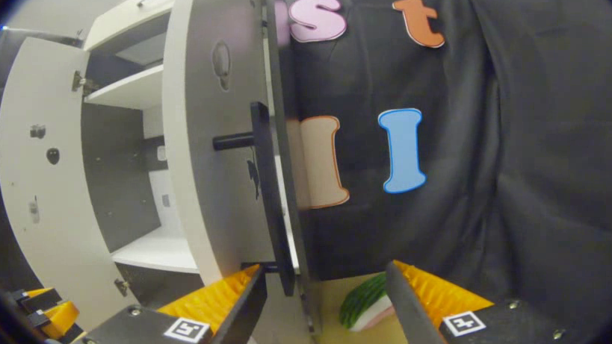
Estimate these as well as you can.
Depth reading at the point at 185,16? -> Roughly 94 mm
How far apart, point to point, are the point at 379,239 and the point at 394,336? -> Roughly 372 mm
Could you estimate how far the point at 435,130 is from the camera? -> Roughly 666 mm
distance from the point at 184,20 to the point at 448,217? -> Roughly 873 mm
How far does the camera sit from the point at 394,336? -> Roughly 443 mm
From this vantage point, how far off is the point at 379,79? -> Roughly 646 mm
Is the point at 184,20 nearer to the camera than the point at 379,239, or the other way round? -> The point at 184,20
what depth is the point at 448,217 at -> Roughly 703 mm
